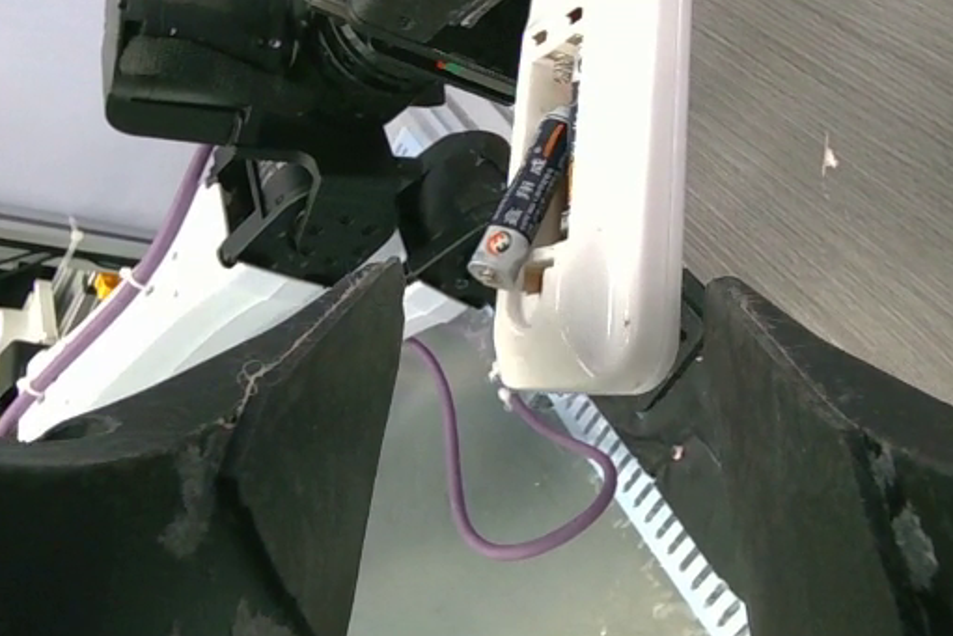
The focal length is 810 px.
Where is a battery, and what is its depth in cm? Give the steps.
Position in the image: (504, 248)
Edges: (488, 283), (570, 120)
Size in the image = √((570 − 488)² + (283 − 120)²) = 182 px
Actual size ≈ 3.8 cm
Depth = focal length × actual size ÷ size in the image = 810 × 3.8 ÷ 182 = 16.9 cm
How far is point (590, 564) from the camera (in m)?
0.473
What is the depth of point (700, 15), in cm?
51.1
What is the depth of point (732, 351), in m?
0.123
